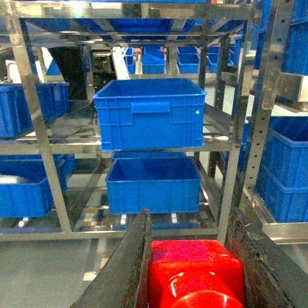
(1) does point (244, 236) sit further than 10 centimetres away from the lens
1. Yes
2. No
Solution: 2
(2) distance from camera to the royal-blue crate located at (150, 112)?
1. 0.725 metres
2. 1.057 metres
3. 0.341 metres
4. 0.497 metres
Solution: 1
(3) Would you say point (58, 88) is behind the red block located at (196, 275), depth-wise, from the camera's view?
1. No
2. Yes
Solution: 2
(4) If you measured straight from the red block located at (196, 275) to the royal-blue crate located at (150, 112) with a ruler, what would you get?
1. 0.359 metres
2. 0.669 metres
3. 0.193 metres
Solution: 2
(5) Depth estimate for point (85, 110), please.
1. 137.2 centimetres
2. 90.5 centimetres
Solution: 1
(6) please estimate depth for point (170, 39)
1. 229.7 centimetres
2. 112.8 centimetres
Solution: 2
